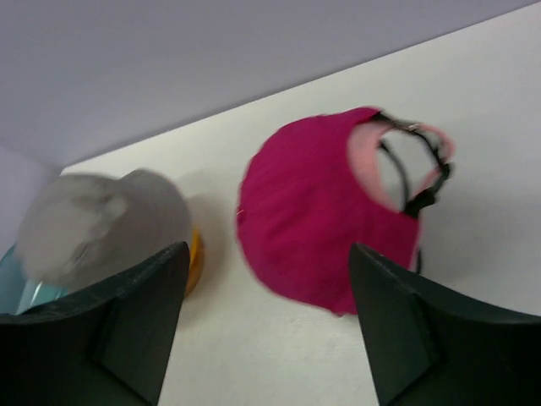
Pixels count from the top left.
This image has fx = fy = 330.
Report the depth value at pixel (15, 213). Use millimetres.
831
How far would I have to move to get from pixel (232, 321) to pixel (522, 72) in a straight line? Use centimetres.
54.0
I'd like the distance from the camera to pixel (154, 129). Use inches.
30.7
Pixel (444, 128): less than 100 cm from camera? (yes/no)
Yes
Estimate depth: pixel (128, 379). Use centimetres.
8.7
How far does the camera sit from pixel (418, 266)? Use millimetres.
413
